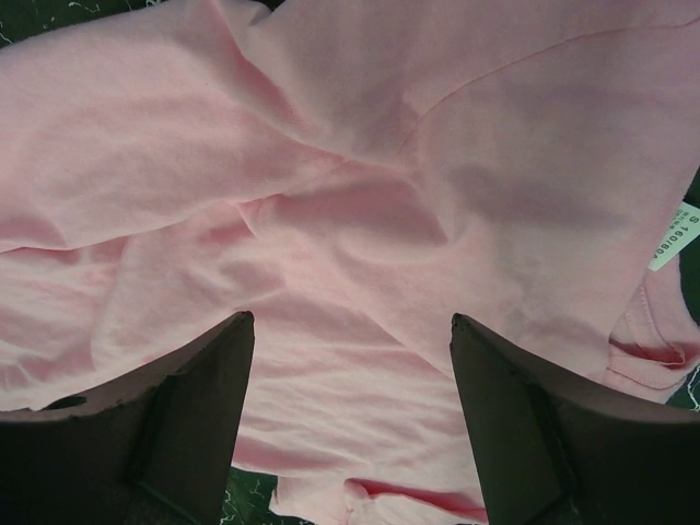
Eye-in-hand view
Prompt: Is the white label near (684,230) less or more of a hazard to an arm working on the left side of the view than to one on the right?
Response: less

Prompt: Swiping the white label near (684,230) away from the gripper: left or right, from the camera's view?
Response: right

